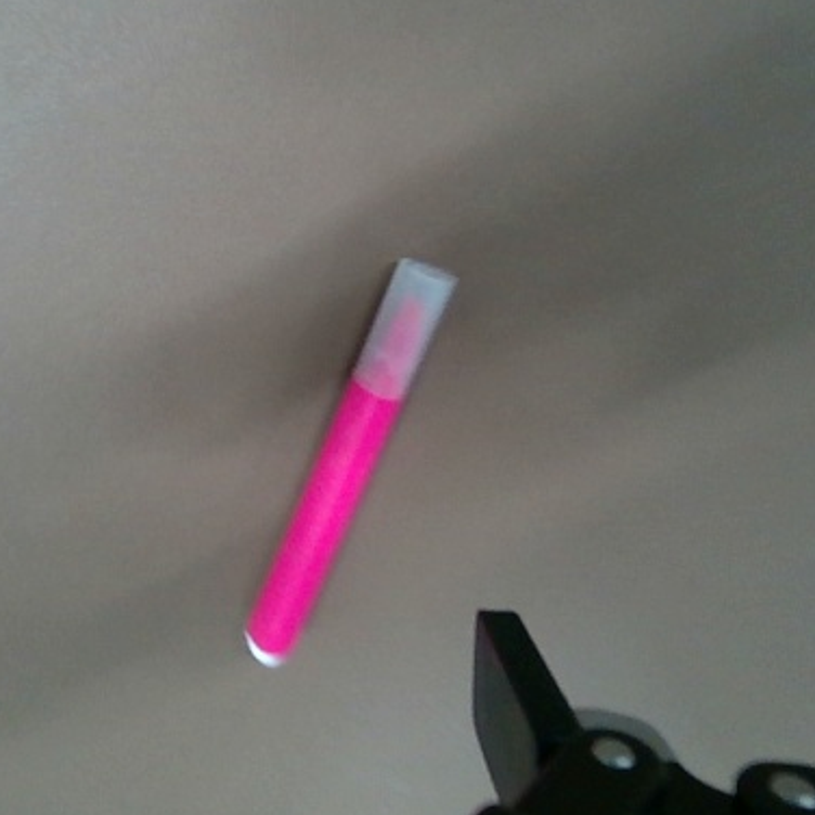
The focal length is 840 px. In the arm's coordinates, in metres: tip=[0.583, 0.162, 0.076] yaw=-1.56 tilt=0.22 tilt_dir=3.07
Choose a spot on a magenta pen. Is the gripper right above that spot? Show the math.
Magenta pen: at (345, 471)
Spot straight below the gripper: (256, 436)
Offset right in the picture ≈ 0.026 m
Offset up in the picture ≈ -0.006 m
Picture right, in the arm's axes = (cos(yaw), sin(yaw)) = (cos(-1.56), sin(-1.56)) = (0.011, -1.000)
Picture up, in the arm's axes = (-sin(yaw), cos(yaw)) = (1.000, 0.011)
Move = offset right × picture right + offset up × picture up = 0.026 × (0.011, -1.000) + (-0.006) × (1.000, 0.011) = (-0.006, -0.026) m
Target = tip + move = (0.583, 0.162) + (-0.006, -0.026) = (0.577, 0.136) m
Distance to move = √((-0.006)² + (-0.026)²) = 0.027 m
Lined up (within 0.02 m)? 0.027 ≥ 0.02, so no
